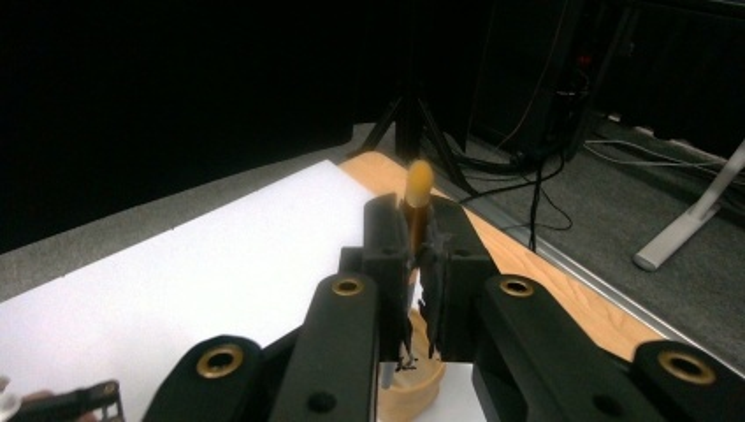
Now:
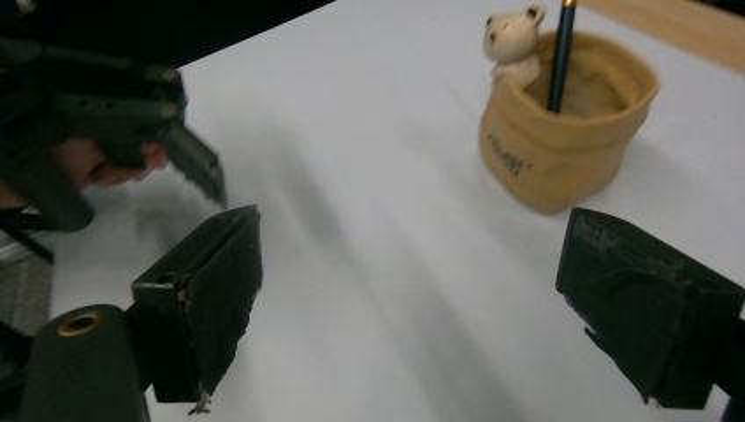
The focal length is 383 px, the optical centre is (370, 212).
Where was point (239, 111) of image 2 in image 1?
[139, 328]
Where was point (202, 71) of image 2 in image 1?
[99, 277]
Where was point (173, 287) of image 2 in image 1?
on the gripper
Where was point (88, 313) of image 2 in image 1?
on the gripper
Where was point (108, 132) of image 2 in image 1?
out of view
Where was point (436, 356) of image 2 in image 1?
out of view
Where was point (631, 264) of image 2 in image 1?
on the gripper
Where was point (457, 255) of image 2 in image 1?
out of view
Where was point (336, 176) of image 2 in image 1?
hidden
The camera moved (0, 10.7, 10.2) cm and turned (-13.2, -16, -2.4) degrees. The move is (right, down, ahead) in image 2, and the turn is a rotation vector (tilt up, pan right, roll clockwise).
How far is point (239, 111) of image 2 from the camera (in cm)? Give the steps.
In image 1: (139, 328)
Lens distortion: small
Without the rotation = (139, 328) rotated by (13.2, 16, 2.4) degrees = (270, 222)
Shift in y = 222 − 111 = 111 px
Pixels from centre = 222 − 212 = 10 px
Depth = (focal length × move down − pixels from centre × move ahead) ÷ shift = (383 × 10.7 − 10 × 10.2) ÷ 111 = (4098.1 − 102) ÷ 111 = 3996.1 ÷ 111 = 36.0 cm
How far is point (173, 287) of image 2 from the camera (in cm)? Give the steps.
In image 1: it moves with the camera, so can't triangulate
Depth ≈ 6.2 cm
